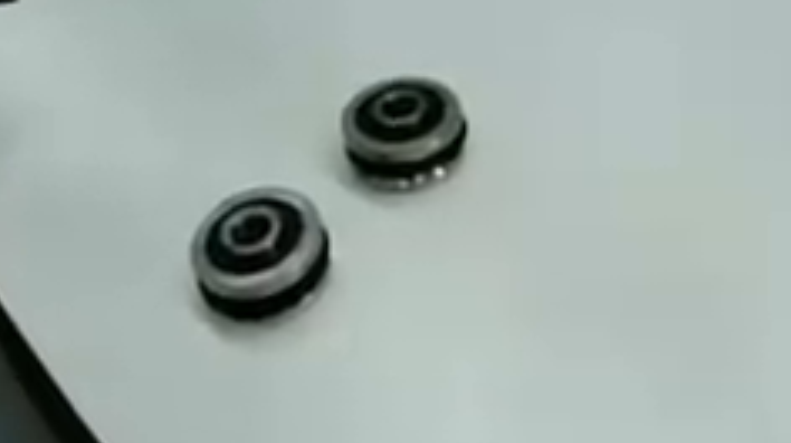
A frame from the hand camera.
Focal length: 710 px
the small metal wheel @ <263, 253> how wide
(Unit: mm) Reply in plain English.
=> A grasp on the small metal wheel @ <263, 253> requires a jaw opening of about 42 mm.
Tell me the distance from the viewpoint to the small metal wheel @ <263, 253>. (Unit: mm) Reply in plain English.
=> Seen from the camera, the small metal wheel @ <263, 253> lies at a depth of 210 mm.
